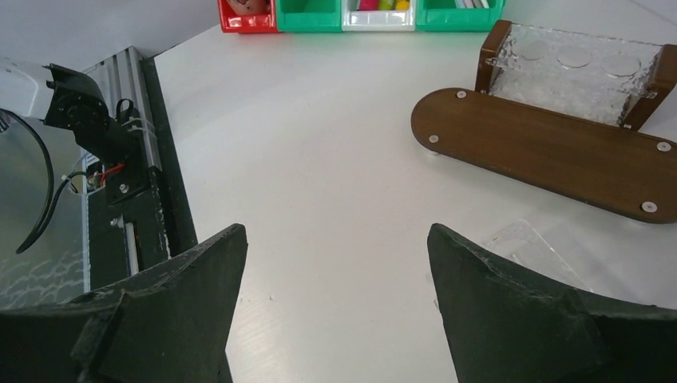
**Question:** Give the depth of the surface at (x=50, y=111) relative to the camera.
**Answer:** 17.3 in, roughly.

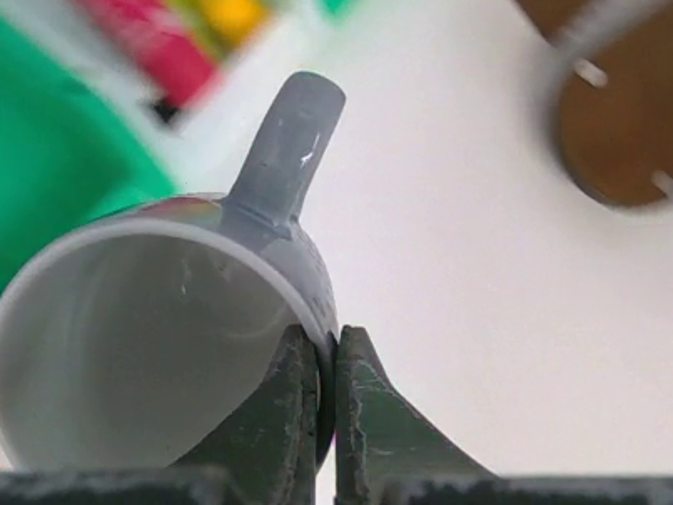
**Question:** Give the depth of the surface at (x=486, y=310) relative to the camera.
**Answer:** 16.0 in, roughly.

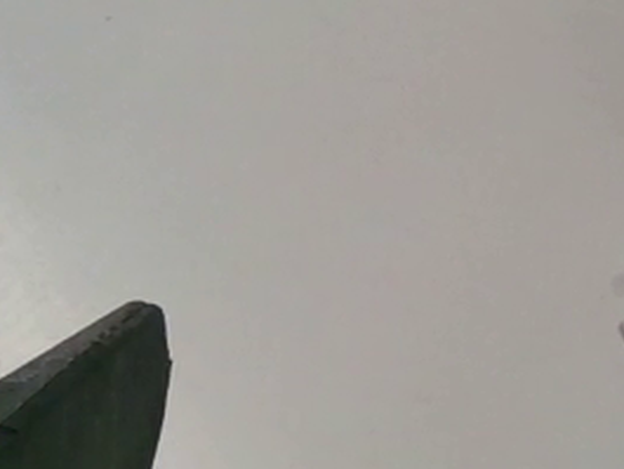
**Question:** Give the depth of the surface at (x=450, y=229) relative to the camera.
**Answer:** 13.3 in, roughly.

